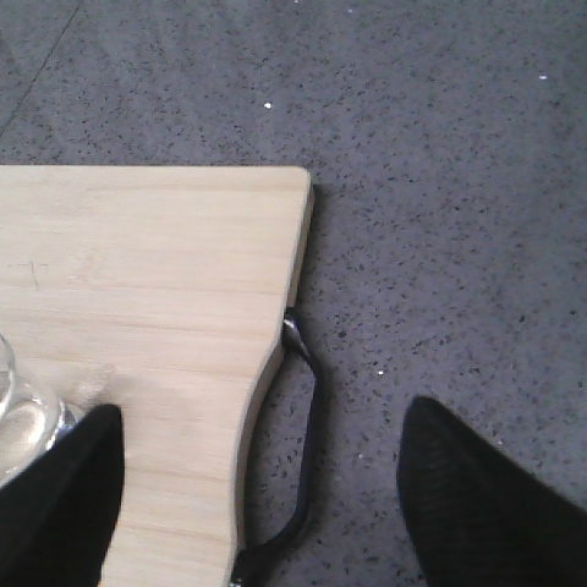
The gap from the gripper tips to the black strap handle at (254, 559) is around 0.102 meters.
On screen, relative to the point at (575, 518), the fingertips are higher.
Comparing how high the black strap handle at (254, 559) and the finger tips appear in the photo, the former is lower.
